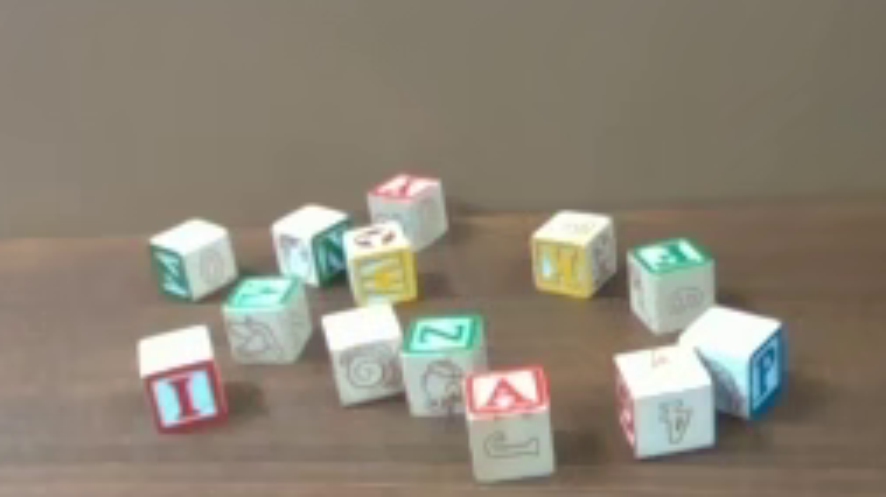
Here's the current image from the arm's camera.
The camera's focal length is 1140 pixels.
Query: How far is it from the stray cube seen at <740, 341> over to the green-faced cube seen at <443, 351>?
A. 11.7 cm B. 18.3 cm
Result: A. 11.7 cm
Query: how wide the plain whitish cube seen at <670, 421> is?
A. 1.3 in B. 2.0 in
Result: A. 1.3 in
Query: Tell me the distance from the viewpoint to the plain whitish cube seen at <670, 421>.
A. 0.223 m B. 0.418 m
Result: B. 0.418 m
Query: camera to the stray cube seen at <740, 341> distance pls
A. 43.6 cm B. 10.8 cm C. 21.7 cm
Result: A. 43.6 cm
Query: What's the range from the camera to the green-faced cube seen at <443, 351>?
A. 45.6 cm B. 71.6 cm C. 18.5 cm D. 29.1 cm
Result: A. 45.6 cm
